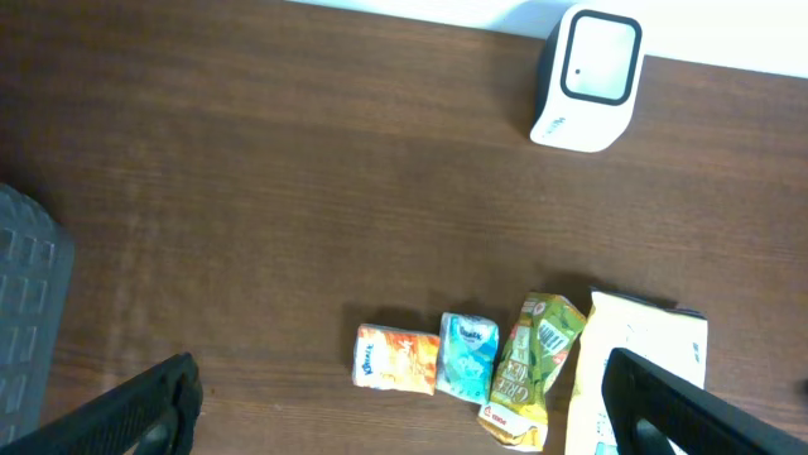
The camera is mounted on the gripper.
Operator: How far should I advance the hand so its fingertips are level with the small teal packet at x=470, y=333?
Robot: The small teal packet at x=470, y=333 is 22.5 centimeters ahead.
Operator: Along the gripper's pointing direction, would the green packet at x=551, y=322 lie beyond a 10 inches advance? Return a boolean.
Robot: false
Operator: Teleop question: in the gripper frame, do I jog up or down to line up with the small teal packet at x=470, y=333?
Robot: Move down.
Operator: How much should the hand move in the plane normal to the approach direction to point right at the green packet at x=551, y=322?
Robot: Shift 12.7 centimeters right and 16.0 centimeters down.
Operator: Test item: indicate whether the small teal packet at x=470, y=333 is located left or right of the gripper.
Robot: Looks like right.
